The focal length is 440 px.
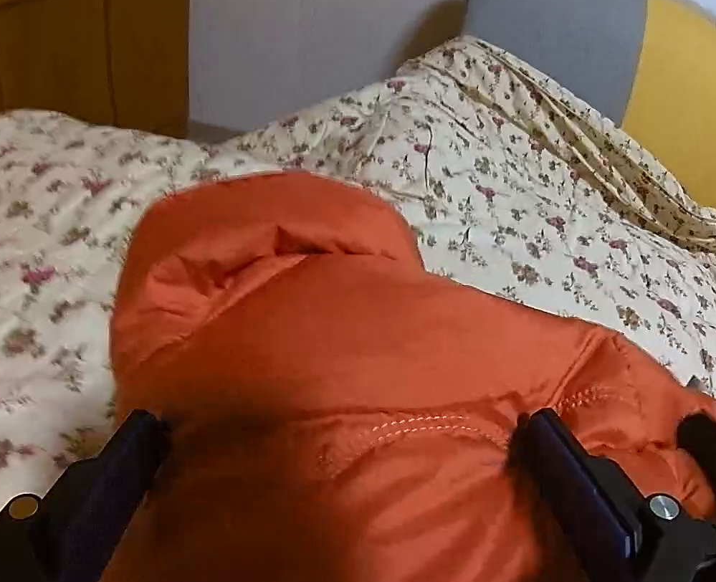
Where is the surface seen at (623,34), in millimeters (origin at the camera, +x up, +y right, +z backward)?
(531, 556, -684)

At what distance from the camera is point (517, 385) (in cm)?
11.8

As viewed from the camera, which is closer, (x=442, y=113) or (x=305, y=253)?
(x=305, y=253)

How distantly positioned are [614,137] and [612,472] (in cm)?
87.2

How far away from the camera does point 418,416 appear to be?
0.335 ft

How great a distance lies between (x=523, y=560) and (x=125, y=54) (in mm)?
1464

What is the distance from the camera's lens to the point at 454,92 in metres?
0.71

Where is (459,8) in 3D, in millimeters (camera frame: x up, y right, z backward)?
(772, 284, -1017)

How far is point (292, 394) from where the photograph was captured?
10.2 cm

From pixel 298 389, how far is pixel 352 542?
1.53 inches

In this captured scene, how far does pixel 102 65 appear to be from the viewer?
1.01 m

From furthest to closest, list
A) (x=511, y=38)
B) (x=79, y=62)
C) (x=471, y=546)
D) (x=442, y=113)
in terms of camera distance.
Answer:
1. (x=79, y=62)
2. (x=511, y=38)
3. (x=442, y=113)
4. (x=471, y=546)

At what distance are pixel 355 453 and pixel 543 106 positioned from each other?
2.886 ft

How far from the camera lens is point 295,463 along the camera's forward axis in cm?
9.1

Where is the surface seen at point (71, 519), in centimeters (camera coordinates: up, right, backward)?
(-4.2, -5.2, -6.0)

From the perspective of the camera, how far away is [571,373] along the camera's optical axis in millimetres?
129

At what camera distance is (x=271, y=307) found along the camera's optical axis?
0.12m

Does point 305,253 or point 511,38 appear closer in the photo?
point 305,253

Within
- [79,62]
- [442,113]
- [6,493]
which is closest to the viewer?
[6,493]

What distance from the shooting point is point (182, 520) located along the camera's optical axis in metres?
0.09

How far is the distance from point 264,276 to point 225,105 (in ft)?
5.12

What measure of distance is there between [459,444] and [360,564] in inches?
1.51

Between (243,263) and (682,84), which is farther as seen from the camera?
(682,84)
